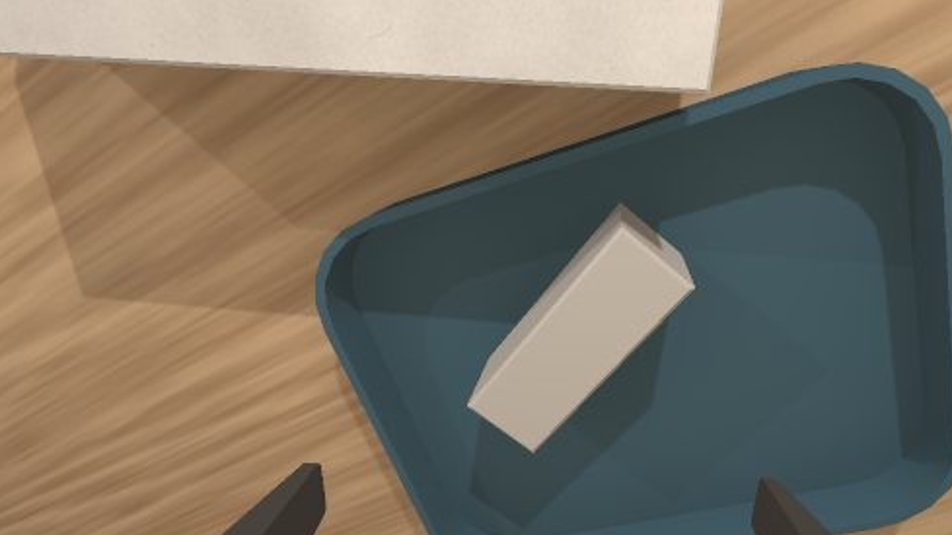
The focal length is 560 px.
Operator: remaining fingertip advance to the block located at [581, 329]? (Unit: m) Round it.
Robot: 0.03
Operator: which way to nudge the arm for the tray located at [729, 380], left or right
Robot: right
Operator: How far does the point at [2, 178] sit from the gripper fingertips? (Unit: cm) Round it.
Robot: 21
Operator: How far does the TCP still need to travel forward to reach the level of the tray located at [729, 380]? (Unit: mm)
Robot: 62
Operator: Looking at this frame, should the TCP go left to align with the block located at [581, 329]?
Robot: No.
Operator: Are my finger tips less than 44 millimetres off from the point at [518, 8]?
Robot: No.
